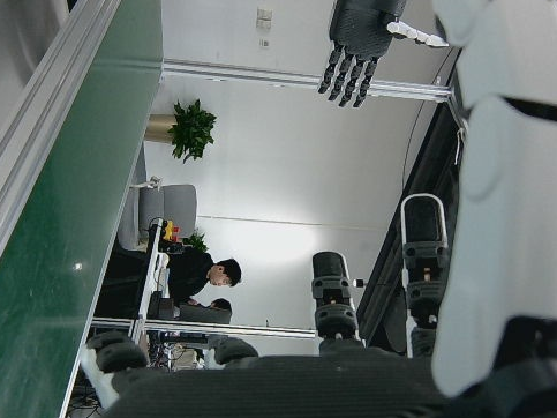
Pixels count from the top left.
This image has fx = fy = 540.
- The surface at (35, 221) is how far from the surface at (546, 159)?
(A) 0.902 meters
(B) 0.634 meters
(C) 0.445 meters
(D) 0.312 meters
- C
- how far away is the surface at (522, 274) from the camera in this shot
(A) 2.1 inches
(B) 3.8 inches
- B
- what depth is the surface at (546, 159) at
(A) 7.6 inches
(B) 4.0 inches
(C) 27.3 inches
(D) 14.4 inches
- B
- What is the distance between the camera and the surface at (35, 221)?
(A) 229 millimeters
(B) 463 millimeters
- B
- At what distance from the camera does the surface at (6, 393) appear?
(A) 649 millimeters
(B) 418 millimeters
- B
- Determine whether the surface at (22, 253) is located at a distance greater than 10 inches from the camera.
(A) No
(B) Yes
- B
